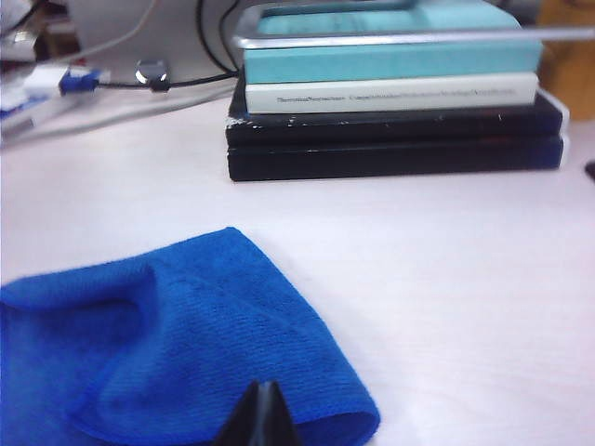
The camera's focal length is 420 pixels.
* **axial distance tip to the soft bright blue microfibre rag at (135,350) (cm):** 9
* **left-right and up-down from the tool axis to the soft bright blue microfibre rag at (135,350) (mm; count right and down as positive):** [-80, 90]
